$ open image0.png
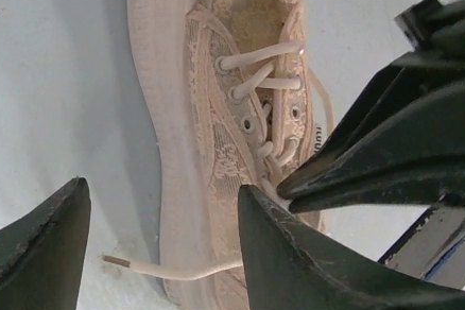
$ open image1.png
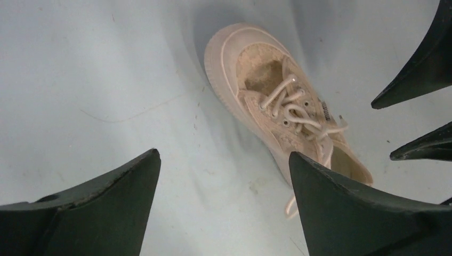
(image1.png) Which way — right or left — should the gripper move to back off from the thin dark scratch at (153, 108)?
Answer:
Right
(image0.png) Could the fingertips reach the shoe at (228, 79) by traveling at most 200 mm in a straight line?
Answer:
Yep
